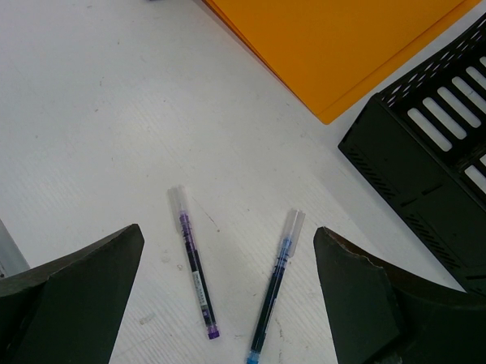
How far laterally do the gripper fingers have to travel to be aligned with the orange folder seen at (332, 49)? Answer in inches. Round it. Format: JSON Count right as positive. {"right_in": 4}
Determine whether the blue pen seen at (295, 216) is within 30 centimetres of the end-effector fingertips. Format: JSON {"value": true}
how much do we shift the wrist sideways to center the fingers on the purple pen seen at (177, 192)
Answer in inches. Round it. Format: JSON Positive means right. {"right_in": -2}
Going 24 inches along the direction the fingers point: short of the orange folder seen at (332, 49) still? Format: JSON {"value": false}
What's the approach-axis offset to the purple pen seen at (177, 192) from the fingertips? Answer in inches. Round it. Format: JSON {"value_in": 5}
